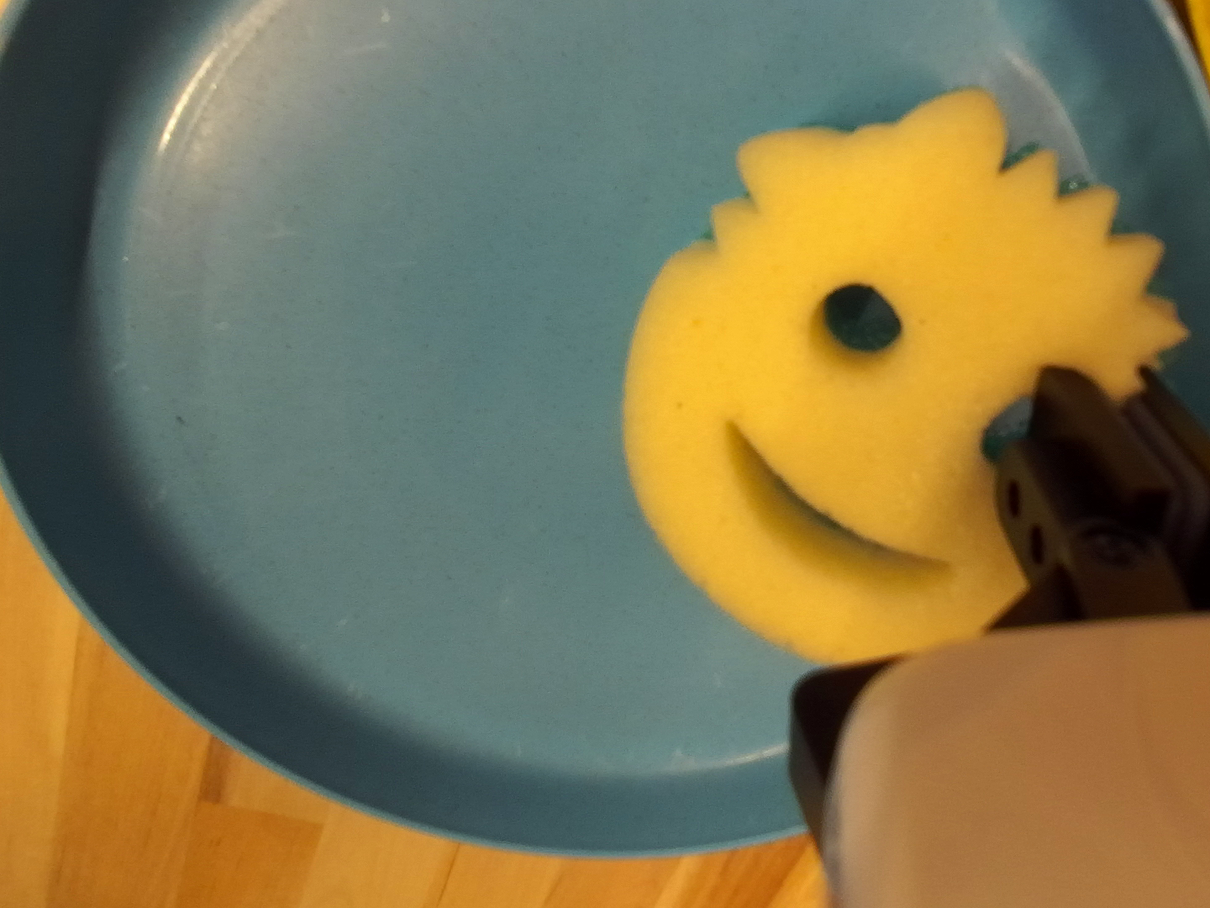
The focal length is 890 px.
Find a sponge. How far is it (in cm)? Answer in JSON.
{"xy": [926, 403], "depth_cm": 15.3}
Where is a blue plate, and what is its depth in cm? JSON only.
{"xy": [355, 421], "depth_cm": 20.0}
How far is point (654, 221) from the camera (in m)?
0.183
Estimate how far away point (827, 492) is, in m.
0.162
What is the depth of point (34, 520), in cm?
18.1
